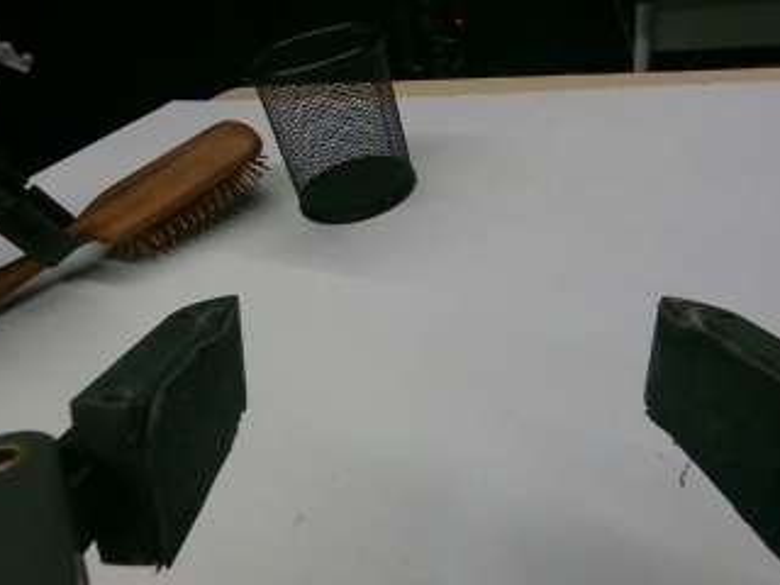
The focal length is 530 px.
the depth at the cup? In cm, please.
Around 28.2 centimetres.

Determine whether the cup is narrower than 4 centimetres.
No.

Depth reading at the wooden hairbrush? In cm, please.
Around 34.8 centimetres.

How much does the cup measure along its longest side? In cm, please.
Around 12.5 centimetres.

